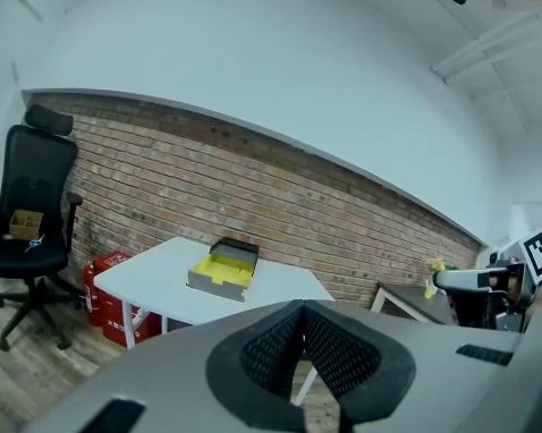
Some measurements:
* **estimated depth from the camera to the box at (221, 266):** 71.2 cm
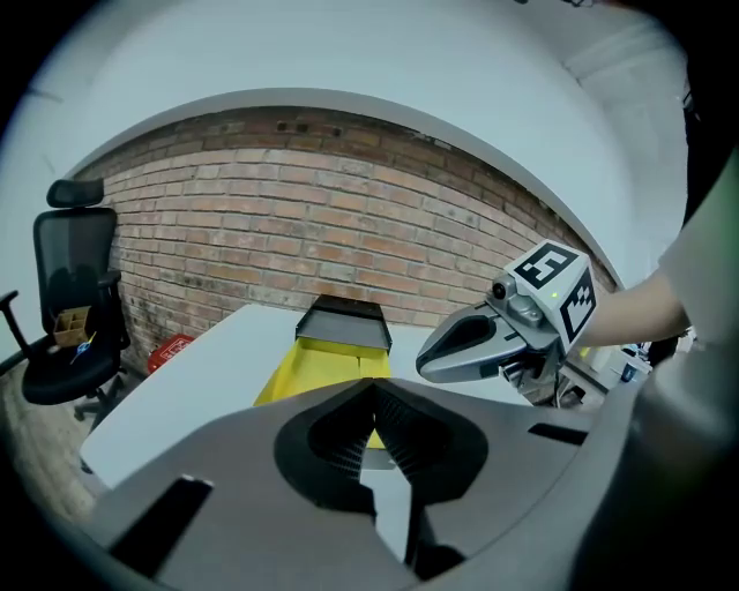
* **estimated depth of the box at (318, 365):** 33.9 cm
